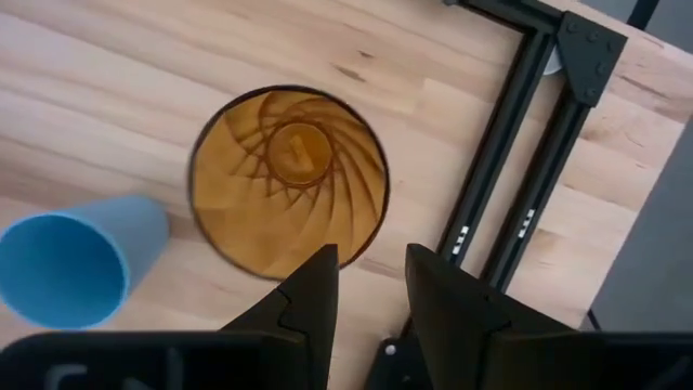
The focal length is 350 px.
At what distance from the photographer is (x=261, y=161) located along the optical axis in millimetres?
310

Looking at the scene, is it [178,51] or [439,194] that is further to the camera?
[439,194]

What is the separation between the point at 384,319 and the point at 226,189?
0.20 metres

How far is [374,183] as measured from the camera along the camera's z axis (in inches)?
12.74

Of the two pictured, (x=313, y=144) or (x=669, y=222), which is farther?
(x=669, y=222)

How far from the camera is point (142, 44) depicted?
0.28m

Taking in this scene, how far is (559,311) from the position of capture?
36.7 centimetres

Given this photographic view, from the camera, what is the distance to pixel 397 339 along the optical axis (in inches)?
13.60

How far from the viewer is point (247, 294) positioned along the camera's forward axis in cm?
33.5

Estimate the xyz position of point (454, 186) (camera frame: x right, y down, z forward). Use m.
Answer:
(0.105, -0.010, 0.331)

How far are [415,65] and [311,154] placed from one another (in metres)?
0.12

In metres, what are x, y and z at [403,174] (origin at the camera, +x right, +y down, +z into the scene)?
(0.055, -0.021, 0.324)

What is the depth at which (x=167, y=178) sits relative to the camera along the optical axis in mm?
306

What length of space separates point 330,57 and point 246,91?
0.253ft

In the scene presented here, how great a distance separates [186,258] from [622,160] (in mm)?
425

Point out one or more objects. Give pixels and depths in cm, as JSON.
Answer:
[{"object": "black frame rail", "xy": [493, 129], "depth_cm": 31.2}]

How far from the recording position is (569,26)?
0.948 feet

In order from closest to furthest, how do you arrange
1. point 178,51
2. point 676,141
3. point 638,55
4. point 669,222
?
point 178,51
point 638,55
point 676,141
point 669,222
